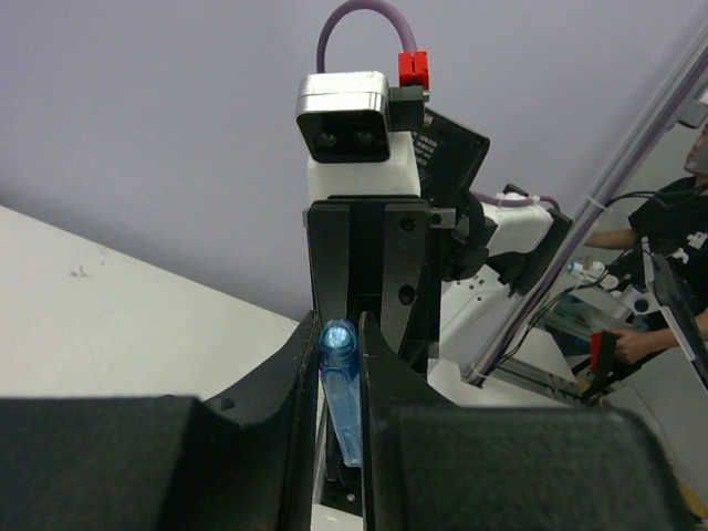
is point [227, 354] behind point [330, 219] depth-wise
=> Yep.
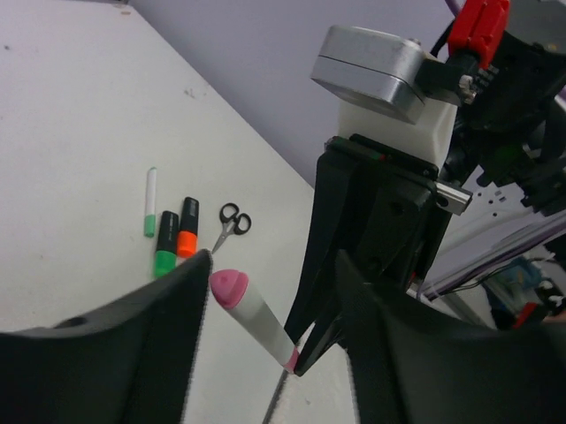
is point [141, 358] behind point [164, 46] depth-wise
=> Nope.
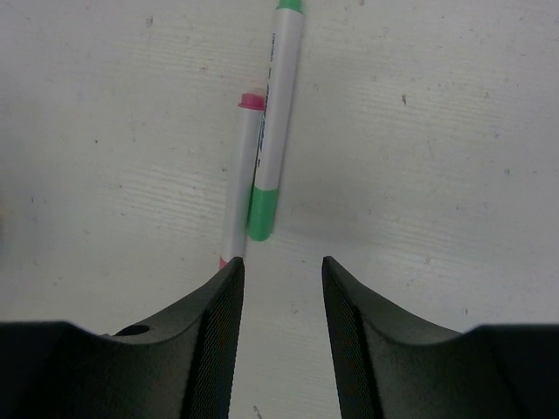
is point [504, 378] behind point [77, 19] depth-wise
=> Nope.
